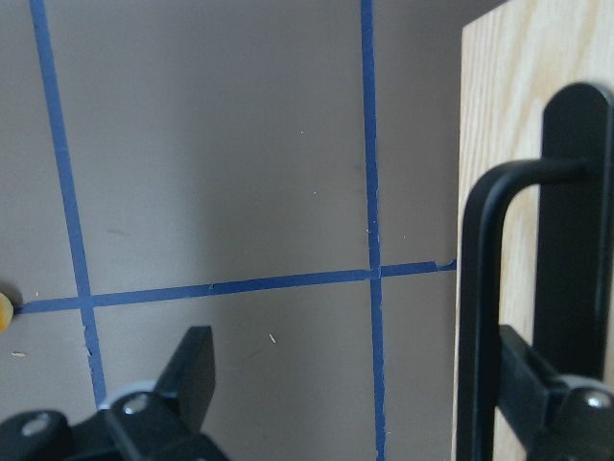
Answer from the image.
### Tell me the distance between the camera and the handle bar at x=472, y=288. Give it in cm. Answer in JSON.
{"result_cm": 12.9}

### How far is the handle bar at x=472, y=288 to the spot at x=103, y=288 in cm? Answer in JSON.
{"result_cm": 31.3}

### Tell me if the spot at x=286, y=111 is beyond 20 cm from the camera. Answer in JSON.
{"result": true}

### what's the real distance the spot at x=161, y=139 to the spot at x=6, y=29
Give it in cm. Answer in JSON.
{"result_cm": 12.8}

### Can you see whether the spot at x=103, y=288 or the spot at x=537, y=278 is farther from the camera? Answer in JSON.
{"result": "spot at x=103, y=288"}

### camera to the spot at x=395, y=89 distance pls
Give it in cm. Answer in JSON.
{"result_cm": 35.4}

### Depth reading at the spot at x=432, y=45 in cm? Answer in JSON.
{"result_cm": 35.1}

### Would the spot at x=6, y=29 be more than 70 cm from the camera in this shot? Answer in JSON.
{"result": false}

